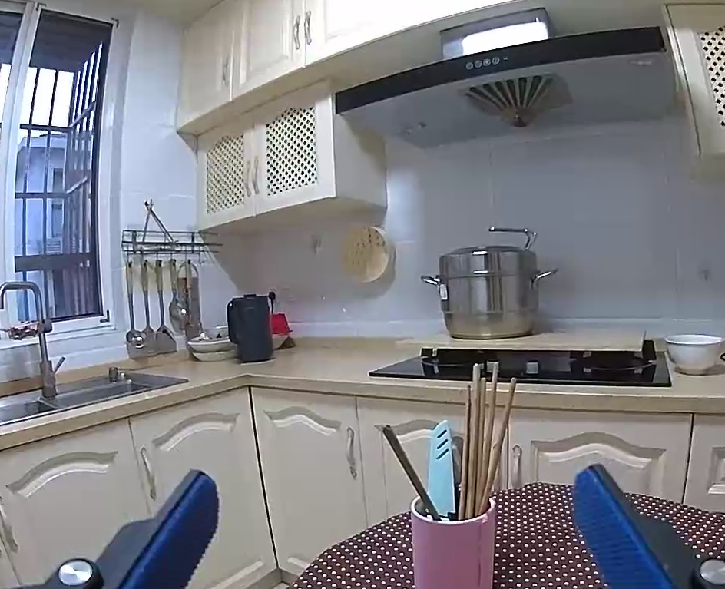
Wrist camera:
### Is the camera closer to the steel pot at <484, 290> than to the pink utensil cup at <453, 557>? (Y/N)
N.

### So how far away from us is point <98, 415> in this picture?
98.1 cm.

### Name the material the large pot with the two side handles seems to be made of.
Shiny metal, likely stainless steel.

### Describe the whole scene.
This is a kitchen with cream-colored cabinets, a sink by a barred window, and a counter along the walls. A cooking area sits beneath a range hood, and a table with a polka-dot covering stands in the foreground. Two blue gripper fingers reach in from the bottom of the view.

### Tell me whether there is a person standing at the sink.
No, nobody is standing at the sink.

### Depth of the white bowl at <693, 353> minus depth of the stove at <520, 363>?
-20.5 cm.

